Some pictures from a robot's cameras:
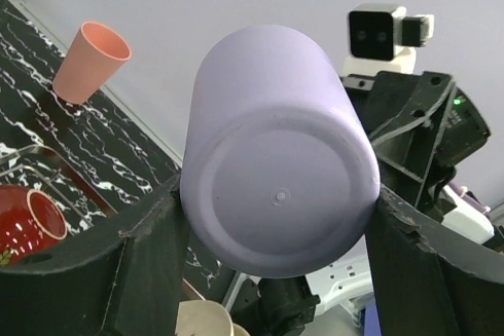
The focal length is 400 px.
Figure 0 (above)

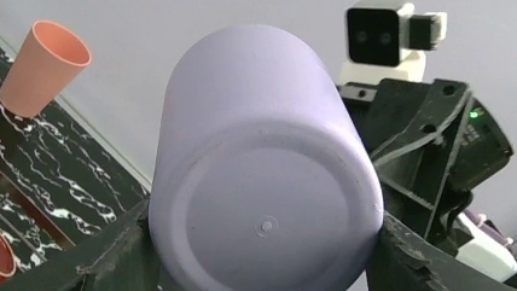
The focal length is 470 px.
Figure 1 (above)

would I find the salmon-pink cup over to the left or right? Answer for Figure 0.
left

